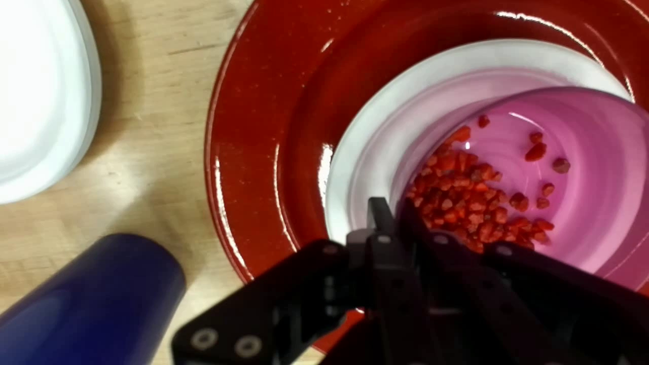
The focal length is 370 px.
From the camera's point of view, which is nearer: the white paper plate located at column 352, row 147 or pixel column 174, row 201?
The white paper plate located at column 352, row 147
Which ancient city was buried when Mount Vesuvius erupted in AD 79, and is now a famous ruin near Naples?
Pompeii
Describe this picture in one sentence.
A black gripper is over a pink container of small red pieces, with red and white dishes and a dark blue object around it on a wooden surface.
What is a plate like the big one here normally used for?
It is used for serving or holding food.
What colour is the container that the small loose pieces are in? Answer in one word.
Pink
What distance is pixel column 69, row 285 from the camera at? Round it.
0.18 meters
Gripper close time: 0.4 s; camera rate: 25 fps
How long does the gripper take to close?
0.4 s
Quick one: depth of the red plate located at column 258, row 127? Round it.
0.17 meters
